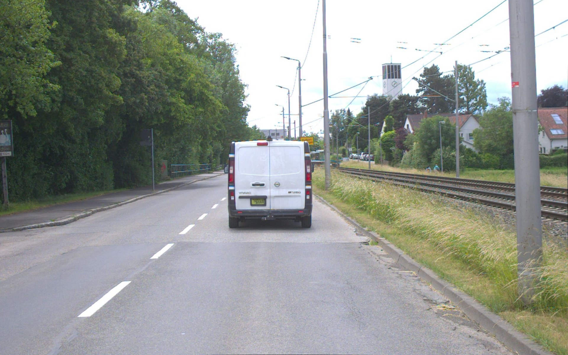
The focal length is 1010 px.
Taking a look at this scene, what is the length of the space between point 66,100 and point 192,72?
25.8 meters

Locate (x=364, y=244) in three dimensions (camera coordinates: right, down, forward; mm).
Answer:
(1518, 1297, 18805)

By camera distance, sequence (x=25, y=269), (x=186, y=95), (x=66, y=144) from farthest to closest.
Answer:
(x=186, y=95)
(x=66, y=144)
(x=25, y=269)

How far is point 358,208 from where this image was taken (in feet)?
95.0

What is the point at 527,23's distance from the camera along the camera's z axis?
9292 mm

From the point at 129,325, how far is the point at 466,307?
11.4 feet

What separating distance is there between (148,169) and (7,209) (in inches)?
1167

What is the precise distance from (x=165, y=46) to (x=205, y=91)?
8.29 meters

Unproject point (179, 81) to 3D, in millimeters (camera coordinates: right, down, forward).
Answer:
(-6038, -5362, 59401)

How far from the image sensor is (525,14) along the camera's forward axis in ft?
30.5

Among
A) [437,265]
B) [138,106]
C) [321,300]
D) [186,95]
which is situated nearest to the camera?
[321,300]

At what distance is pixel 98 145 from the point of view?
47991mm

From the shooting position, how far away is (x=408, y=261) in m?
15.2

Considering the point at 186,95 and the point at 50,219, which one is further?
the point at 186,95

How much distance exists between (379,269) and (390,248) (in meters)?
3.34

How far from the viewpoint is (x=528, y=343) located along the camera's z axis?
811 cm

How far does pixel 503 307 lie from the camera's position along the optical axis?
9479 millimetres

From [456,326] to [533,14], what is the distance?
2.94m

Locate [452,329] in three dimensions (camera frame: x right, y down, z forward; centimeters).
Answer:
(156, 141, 927)

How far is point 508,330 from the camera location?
873cm

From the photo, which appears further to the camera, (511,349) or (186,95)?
(186,95)

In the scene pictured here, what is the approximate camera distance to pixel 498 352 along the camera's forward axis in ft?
27.0

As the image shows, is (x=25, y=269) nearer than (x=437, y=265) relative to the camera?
No
